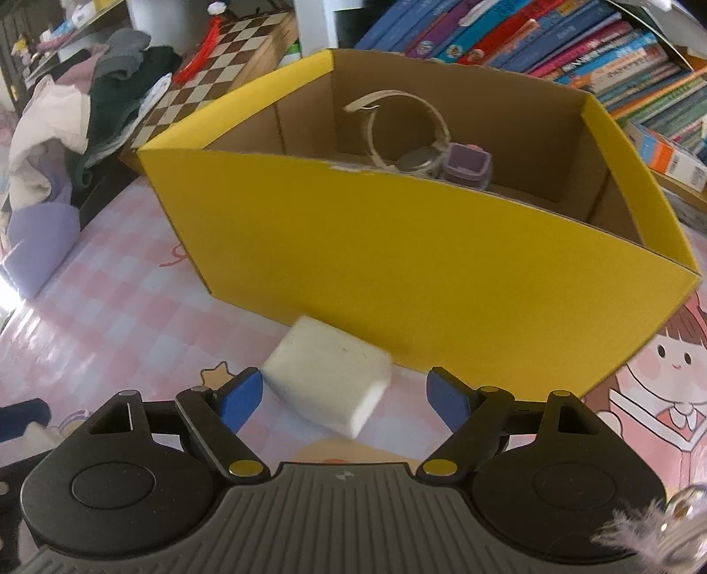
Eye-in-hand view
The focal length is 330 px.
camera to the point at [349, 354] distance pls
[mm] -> 145 mm
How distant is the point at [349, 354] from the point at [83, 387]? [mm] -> 198 mm
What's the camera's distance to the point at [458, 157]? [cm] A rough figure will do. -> 24 cm
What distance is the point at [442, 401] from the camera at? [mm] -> 114 mm
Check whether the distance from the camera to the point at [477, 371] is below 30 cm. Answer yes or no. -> yes
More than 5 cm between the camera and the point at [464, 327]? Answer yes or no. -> yes
